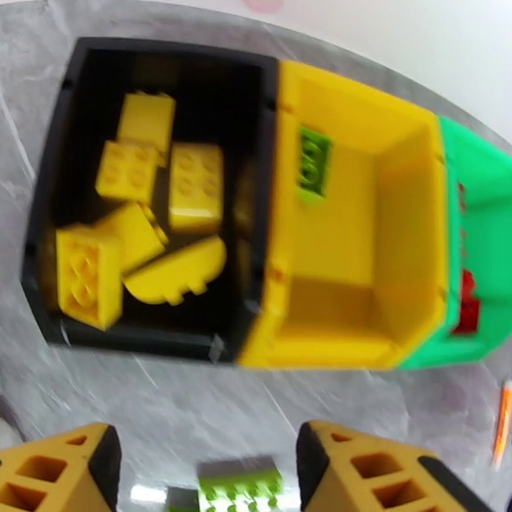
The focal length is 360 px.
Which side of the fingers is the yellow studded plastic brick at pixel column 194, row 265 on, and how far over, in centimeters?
1.1 centimeters left

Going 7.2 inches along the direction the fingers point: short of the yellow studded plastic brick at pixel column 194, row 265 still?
No

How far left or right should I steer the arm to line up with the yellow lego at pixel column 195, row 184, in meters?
0.011 meters left

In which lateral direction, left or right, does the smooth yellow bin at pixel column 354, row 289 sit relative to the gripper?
Right

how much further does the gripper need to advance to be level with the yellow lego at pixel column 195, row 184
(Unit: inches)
Roughly 6.4 inches

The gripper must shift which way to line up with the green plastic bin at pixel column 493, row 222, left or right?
Right

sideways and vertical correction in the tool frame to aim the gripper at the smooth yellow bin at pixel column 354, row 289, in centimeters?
10.8 centimeters right / 5.0 centimeters down

